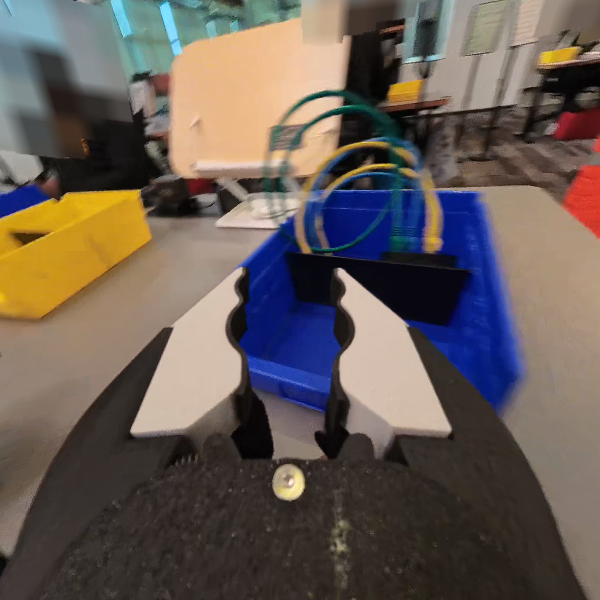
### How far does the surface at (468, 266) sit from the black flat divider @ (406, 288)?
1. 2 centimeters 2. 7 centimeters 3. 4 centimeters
2

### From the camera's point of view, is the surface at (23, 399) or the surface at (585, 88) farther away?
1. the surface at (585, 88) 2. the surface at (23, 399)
1

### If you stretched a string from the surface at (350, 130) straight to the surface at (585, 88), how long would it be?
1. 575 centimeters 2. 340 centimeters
2

